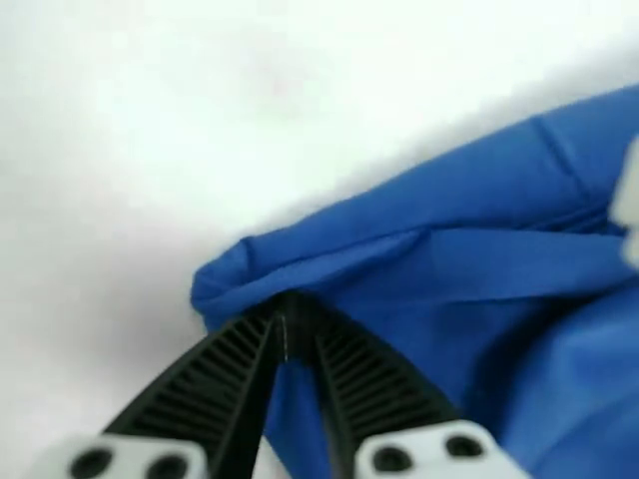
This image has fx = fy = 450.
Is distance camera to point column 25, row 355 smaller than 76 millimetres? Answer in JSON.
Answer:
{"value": false}
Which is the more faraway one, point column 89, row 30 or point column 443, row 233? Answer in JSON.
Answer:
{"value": "point column 443, row 233"}
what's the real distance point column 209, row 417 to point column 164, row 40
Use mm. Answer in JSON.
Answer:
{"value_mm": 78}
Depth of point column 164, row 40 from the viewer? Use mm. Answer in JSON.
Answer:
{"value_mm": 98}
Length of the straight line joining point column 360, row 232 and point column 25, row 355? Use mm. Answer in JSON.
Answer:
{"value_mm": 100}
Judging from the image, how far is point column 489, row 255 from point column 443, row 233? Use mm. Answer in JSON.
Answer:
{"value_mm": 15}
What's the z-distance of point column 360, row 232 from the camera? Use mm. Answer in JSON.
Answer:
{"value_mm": 116}
